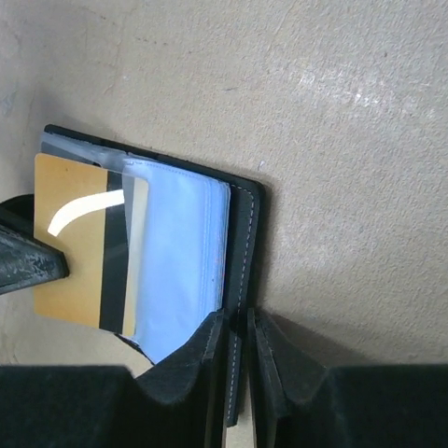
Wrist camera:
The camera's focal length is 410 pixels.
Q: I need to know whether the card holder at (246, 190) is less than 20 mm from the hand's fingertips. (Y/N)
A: N
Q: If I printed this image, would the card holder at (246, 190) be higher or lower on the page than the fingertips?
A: higher
